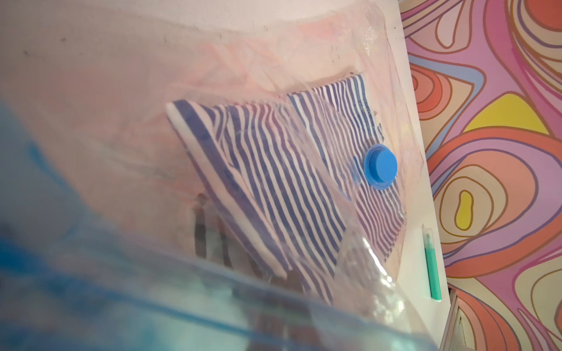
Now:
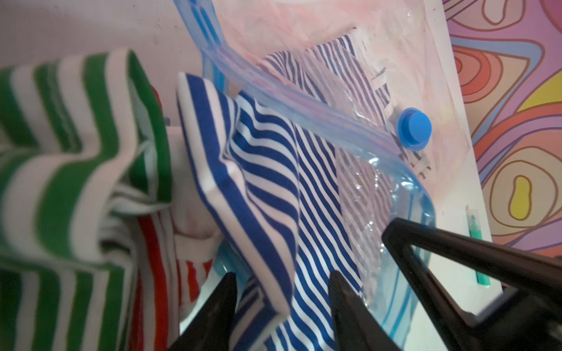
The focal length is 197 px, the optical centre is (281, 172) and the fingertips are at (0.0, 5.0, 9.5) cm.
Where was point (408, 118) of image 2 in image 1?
[375, 157]
